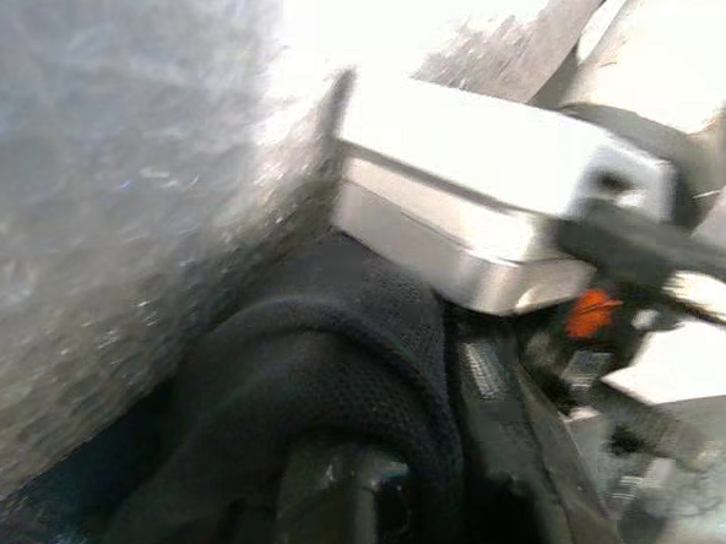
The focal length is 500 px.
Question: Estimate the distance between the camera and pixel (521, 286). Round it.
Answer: The distance from the camera to pixel (521, 286) is 8 cm.

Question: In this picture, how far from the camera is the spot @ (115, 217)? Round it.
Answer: The camera sees the spot @ (115, 217) at a depth of 7 cm.

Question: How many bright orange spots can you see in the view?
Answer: Just one

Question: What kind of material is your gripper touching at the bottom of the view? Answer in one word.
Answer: Fabric

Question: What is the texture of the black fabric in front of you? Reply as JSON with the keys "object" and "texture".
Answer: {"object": "black fabric", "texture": "fine mesh or knit"}

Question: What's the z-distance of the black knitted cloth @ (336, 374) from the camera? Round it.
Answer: From where the picture was taken, the black knitted cloth @ (336, 374) is about 6 cm away.

